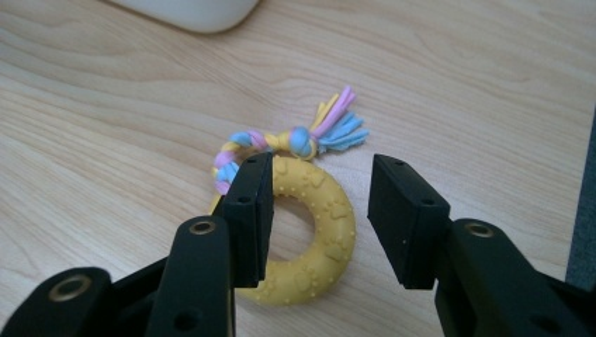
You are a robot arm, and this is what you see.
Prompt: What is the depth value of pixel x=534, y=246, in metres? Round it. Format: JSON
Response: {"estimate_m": 0.15}

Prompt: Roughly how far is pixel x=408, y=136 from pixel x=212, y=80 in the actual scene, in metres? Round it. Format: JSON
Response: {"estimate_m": 0.12}

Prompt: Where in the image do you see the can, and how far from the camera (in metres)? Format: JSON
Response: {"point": null, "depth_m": null}

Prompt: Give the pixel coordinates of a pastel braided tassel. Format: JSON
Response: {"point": [338, 127]}

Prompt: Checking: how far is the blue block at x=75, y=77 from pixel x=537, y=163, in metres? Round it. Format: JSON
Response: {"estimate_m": null}

